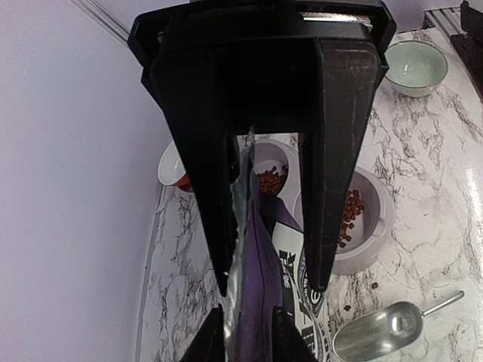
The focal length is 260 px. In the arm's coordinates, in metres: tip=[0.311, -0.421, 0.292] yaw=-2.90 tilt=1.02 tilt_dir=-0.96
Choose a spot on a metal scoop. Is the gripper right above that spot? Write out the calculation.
Metal scoop: at (373, 335)
Going straight down, the gripper lands at: (352, 305)
Offset right in the image ≈ 0.029 m
Offset up in the image ≈ -0.042 m
Image right, in the arm's axes = (cos(yaw), sin(yaw)) = (cos(-2.90), sin(-2.90)) = (-0.971, -0.239)
Image up, in the arm's axes = (-sin(yaw), cos(yaw)) = (0.239, -0.971)
Move = offset right · image right + offset up · image up = 0.029 · (-0.971, -0.239) + (-0.042) · (0.239, -0.971) = (-0.038, 0.034) m
New position = tip + move = (0.311, -0.421) + (-0.038, 0.034) = (0.273, -0.387) m
Distance to move = √((-0.038)² + 0.034²) = 0.051 m
Lined up (within 0.02 m)? 0.051 ≥ 0.02, so no
